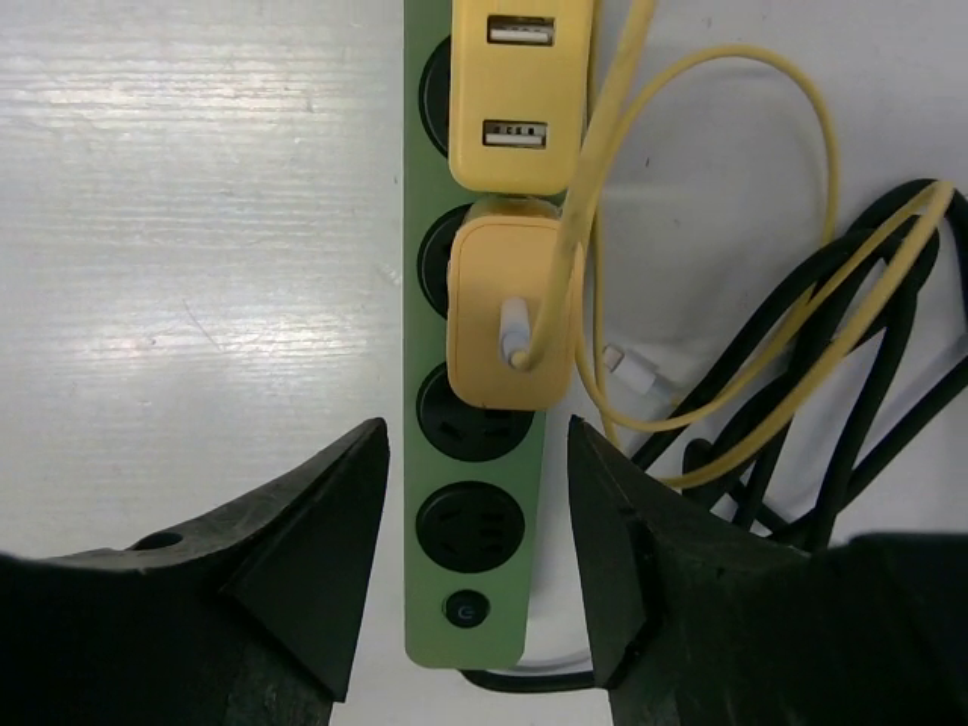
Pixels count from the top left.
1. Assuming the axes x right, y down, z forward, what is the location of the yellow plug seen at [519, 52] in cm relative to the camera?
(0.4, -5.6, 10.8)
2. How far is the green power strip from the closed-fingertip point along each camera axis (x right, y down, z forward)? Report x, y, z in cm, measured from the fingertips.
(-0.6, 6.9, 6.4)
